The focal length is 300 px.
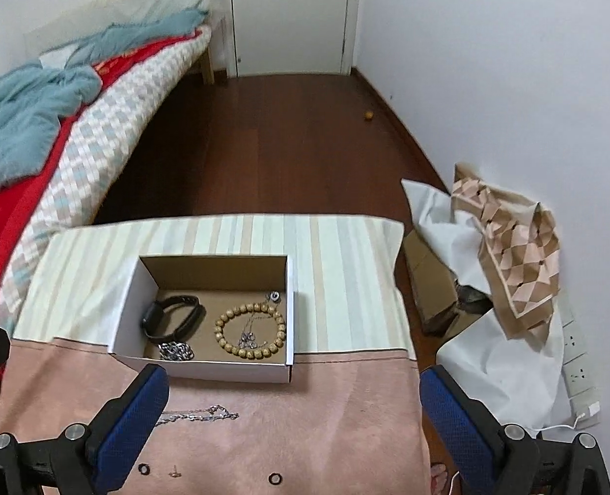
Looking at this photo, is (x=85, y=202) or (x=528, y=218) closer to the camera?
(x=85, y=202)

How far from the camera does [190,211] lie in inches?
42.97

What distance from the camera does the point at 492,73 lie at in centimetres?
71.2

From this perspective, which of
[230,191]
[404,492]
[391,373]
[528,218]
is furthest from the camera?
[230,191]

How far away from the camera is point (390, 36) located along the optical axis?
54.31 inches

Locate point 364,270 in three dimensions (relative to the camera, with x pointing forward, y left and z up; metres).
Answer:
(0.402, -0.080, -0.030)

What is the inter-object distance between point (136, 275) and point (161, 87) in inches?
37.41

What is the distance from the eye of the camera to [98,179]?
1.771ft

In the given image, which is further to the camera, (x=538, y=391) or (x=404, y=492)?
(x=538, y=391)

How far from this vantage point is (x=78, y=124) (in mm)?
604

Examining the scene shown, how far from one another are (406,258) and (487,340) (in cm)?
35.3

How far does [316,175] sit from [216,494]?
3.872ft

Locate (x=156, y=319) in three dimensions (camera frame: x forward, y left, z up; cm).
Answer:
(31.8, 17.5, -8.1)

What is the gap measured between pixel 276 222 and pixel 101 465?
1.339ft

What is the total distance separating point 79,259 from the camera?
389 millimetres

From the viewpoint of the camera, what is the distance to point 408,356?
1.089ft

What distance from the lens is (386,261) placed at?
1.381 feet

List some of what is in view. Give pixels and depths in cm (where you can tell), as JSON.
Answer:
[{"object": "striped cloth", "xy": [345, 271], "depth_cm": 39.9}, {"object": "silver necklace", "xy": [200, 416]}, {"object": "small stud", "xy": [174, 473], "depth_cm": 22.6}, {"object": "open cardboard box", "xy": [126, 310], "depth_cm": 27.7}, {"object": "silver chain", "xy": [176, 351]}, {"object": "black wristband", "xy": [173, 321], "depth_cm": 33.7}]
